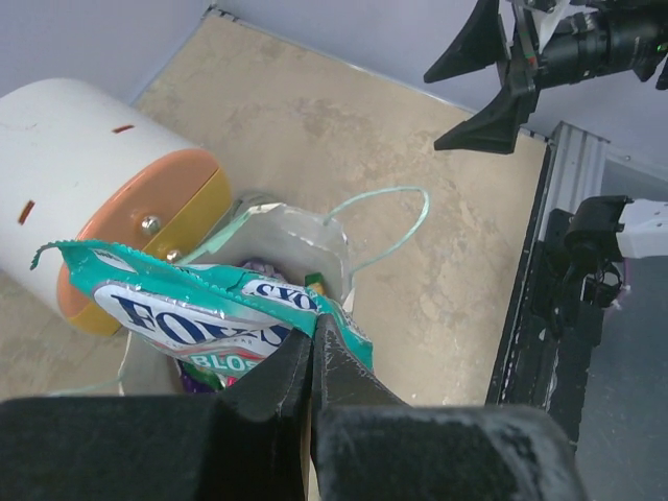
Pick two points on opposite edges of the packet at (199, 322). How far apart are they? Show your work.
Real span ≈ 3.8 cm
Edges: (187, 361), (218, 265)
Span in the image = √((218 - 187)² + (361 - 265)²) = 101 px
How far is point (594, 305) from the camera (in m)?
0.606
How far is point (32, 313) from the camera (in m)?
0.546
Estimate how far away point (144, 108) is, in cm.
69.7
